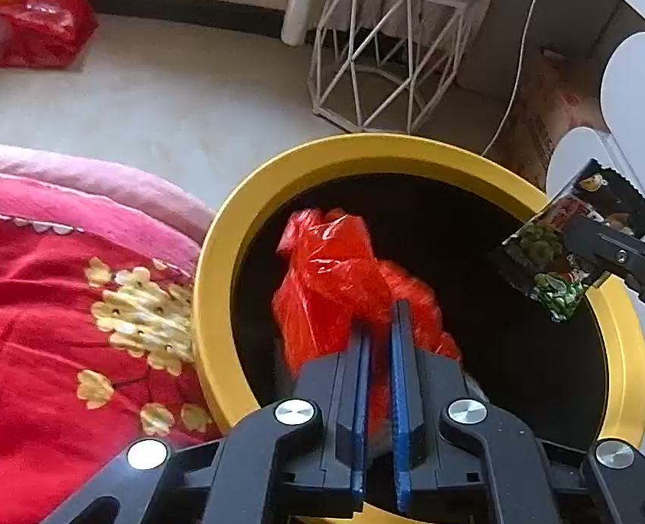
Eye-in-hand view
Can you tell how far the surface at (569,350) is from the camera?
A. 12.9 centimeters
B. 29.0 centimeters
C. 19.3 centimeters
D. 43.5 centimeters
B

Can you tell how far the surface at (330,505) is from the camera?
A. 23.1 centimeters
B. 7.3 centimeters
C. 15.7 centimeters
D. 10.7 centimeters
B

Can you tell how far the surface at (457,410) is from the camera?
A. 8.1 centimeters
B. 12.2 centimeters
A

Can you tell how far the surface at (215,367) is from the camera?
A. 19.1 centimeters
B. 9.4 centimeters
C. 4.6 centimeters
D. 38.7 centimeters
A

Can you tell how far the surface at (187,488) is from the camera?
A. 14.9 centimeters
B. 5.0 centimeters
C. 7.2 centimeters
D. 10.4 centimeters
C

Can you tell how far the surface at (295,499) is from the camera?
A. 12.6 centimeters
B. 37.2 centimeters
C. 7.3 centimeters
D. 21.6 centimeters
C

